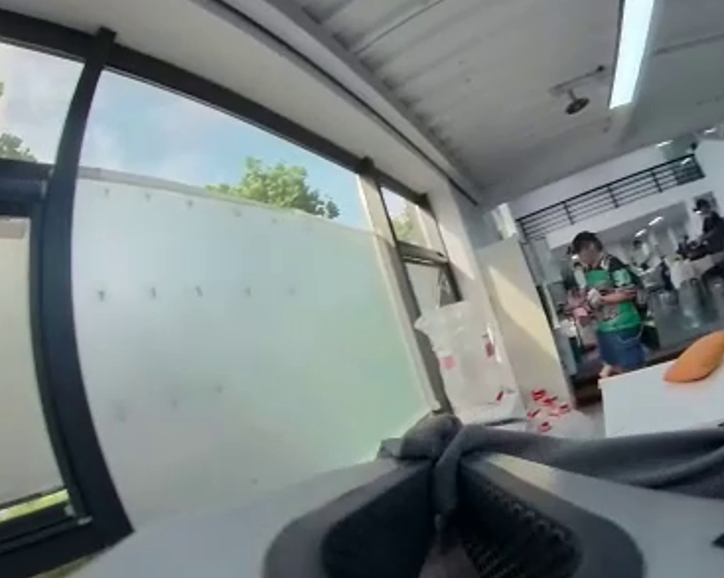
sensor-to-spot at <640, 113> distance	2.11 metres
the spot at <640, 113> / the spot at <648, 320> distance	2.46 metres
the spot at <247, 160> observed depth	1.35 metres
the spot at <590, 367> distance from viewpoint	2.71 metres
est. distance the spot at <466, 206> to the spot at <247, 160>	2.34 metres
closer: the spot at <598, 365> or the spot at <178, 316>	the spot at <178, 316>
